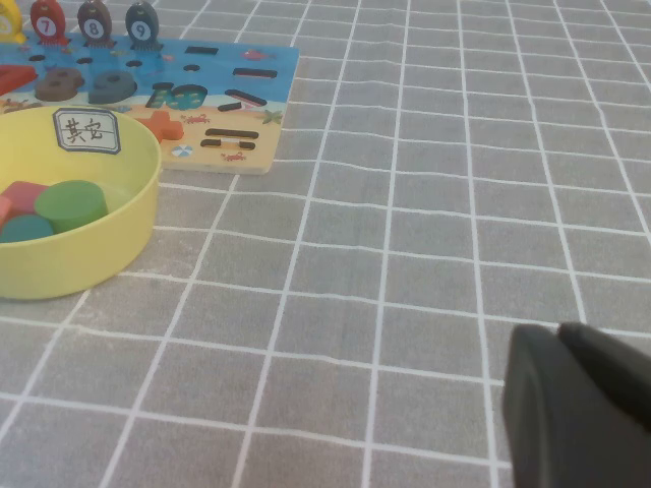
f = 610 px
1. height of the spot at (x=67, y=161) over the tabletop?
17 mm
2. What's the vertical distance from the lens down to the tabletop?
218 mm
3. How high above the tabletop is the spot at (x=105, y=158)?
21 mm
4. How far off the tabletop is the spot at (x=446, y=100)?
0 mm
